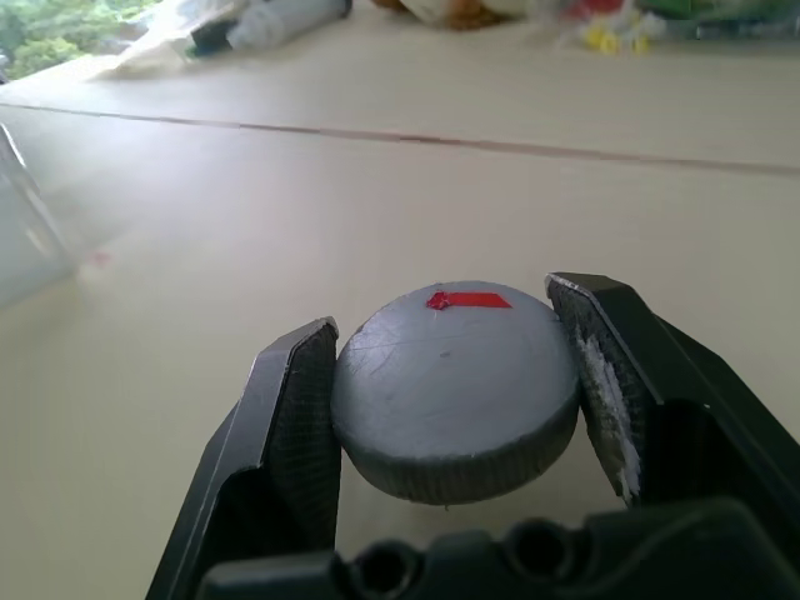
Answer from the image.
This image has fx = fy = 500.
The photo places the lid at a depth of 8.2cm.
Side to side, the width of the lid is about 4.2cm.
